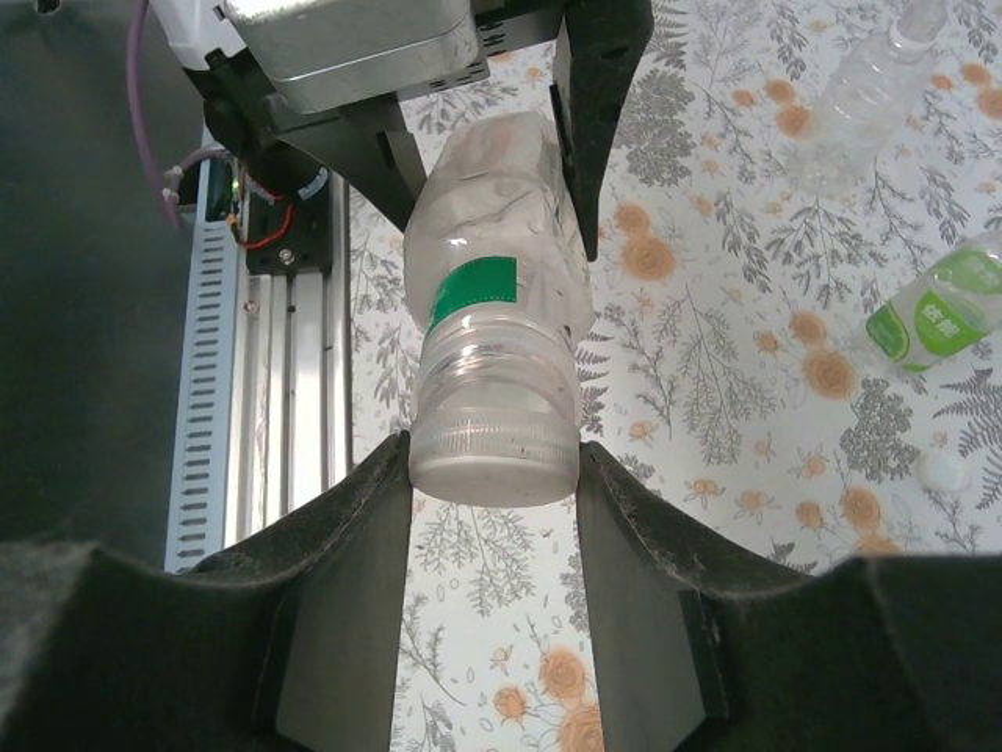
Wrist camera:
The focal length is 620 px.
Set down on a tray, which would leave less free space on it, the short bottle @ column 495, row 267 or the white bottle cap @ column 944, row 470?
Answer:
the short bottle
If two balls were rolled at equal speed straight from the camera, one to the short bottle @ column 495, row 267 and one to the white bottle cap @ column 944, row 470, which object would be hit later, the white bottle cap @ column 944, row 470 or the short bottle @ column 495, row 267?
Answer:
the white bottle cap
Would a left-to-right scan of this photo reach the short bottle @ column 495, row 267 before the white bottle cap @ column 944, row 470?
Answer:
yes
Would you advise leaving a bigger empty area for the short bottle @ column 495, row 267 than for the white bottle cap @ column 944, row 470 on a desk?
Answer:
yes
Would the short bottle @ column 495, row 267 need a longer hook than the white bottle cap @ column 944, row 470 to pull it in to the camera?
Answer:
no
If a box is put right beside the white bottle cap @ column 944, row 470 on its right-hand side in the picture, is it horizontally closer to the short bottle @ column 495, row 267 than the white bottle cap @ column 944, row 470 is?
Answer:
no
